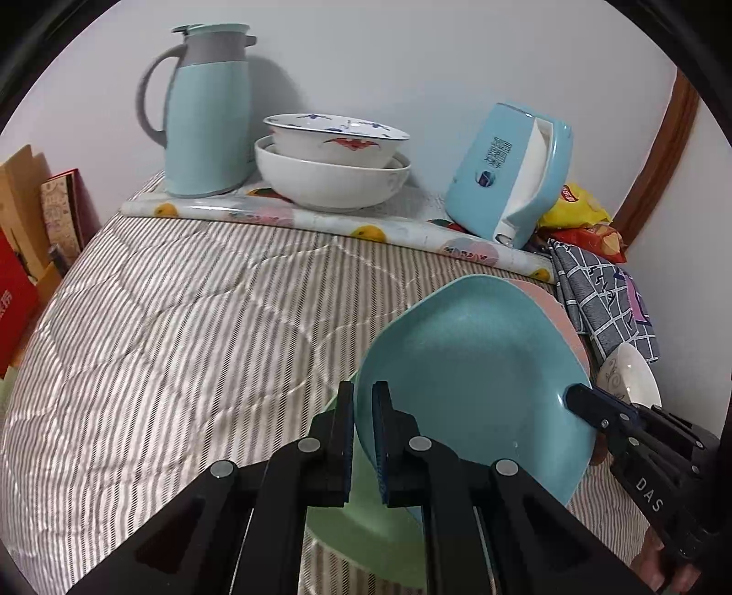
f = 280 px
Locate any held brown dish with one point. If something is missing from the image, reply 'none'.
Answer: none
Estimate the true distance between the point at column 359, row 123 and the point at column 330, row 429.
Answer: Approx. 415mm.
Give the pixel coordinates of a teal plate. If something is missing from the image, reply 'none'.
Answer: column 471, row 375
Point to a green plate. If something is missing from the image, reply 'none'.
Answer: column 362, row 536
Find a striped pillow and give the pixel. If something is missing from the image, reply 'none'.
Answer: none
